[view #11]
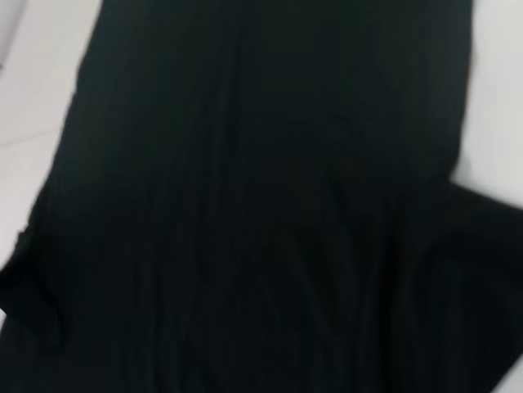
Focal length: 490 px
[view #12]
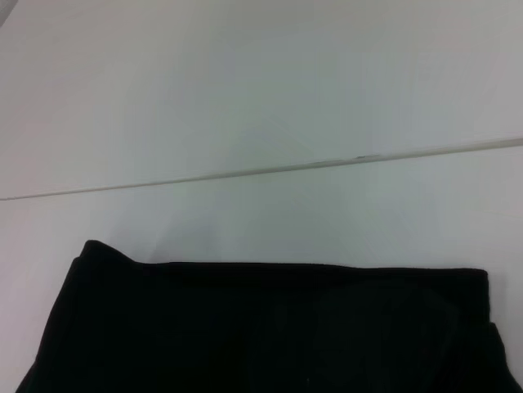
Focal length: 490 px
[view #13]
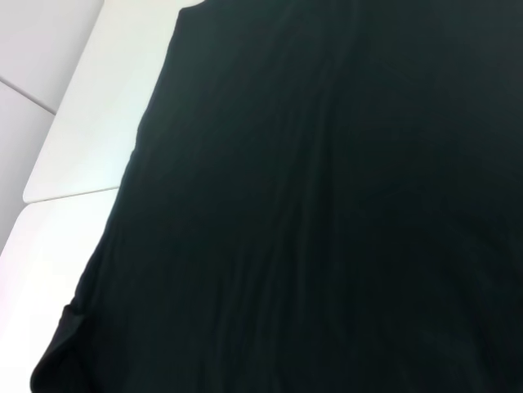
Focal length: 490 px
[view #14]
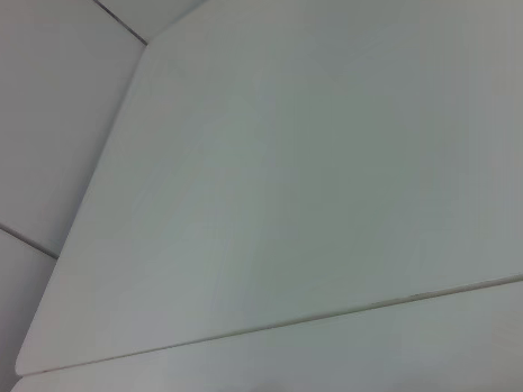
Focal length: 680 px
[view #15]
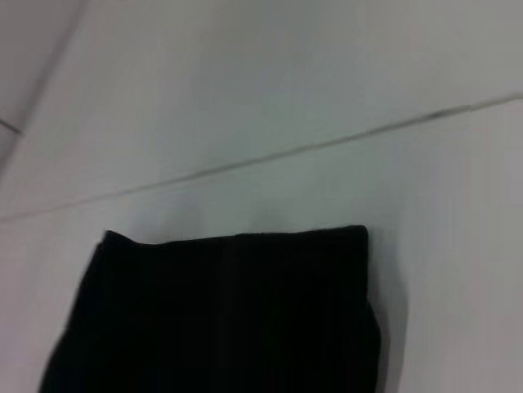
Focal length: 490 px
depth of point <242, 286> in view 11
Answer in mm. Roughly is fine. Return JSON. {"result_mm": 379}
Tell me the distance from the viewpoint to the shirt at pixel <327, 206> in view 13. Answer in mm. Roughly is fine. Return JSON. {"result_mm": 397}
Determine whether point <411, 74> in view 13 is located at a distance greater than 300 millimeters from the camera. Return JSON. {"result": true}
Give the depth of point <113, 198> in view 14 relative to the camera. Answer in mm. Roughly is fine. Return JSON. {"result_mm": 894}
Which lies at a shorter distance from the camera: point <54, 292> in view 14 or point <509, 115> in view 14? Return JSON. {"result": "point <509, 115> in view 14"}
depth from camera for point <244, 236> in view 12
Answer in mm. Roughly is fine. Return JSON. {"result_mm": 320}
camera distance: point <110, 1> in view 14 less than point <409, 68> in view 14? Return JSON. {"result": false}
